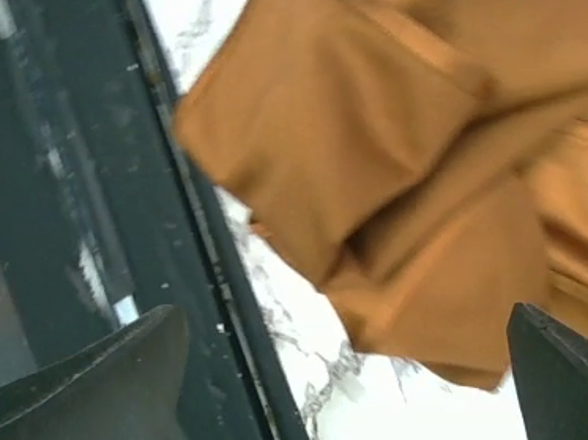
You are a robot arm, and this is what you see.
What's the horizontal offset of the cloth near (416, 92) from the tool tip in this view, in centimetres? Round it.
It's 2cm right.
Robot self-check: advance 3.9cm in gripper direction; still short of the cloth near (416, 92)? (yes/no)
yes
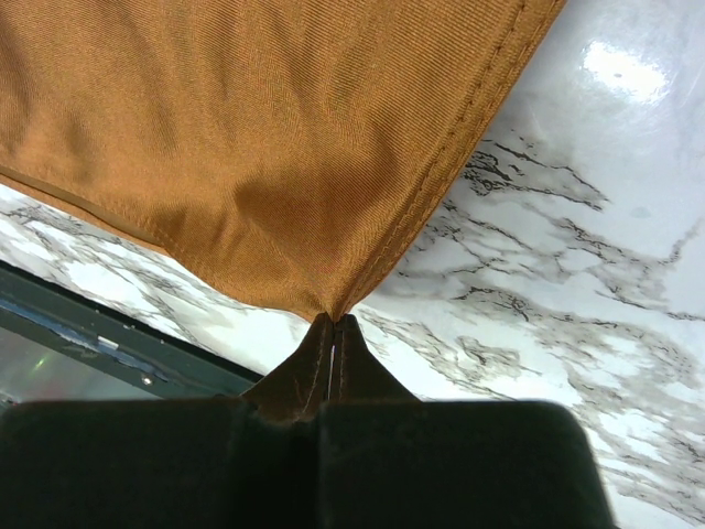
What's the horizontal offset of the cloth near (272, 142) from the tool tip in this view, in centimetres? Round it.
It's 2cm left.
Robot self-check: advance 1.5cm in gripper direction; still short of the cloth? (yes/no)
yes
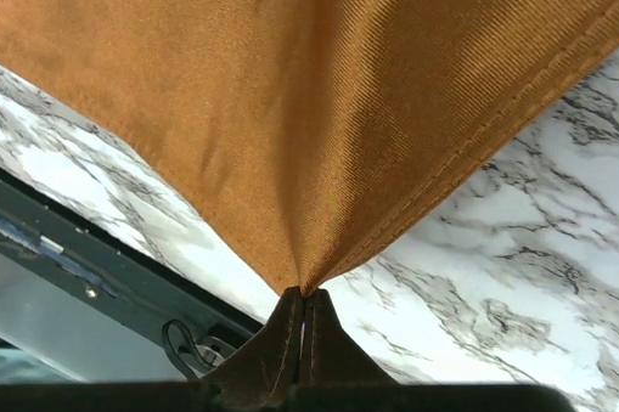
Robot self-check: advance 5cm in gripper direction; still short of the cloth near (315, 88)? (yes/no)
no
